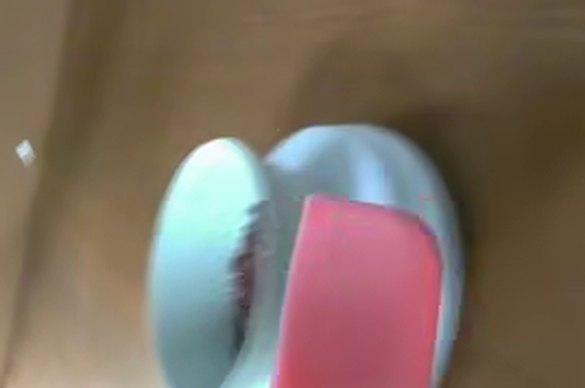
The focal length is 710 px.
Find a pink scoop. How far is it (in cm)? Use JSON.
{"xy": [343, 323], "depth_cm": 11.7}
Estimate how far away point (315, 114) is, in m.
0.416
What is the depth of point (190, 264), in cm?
37.2
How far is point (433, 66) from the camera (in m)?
0.331
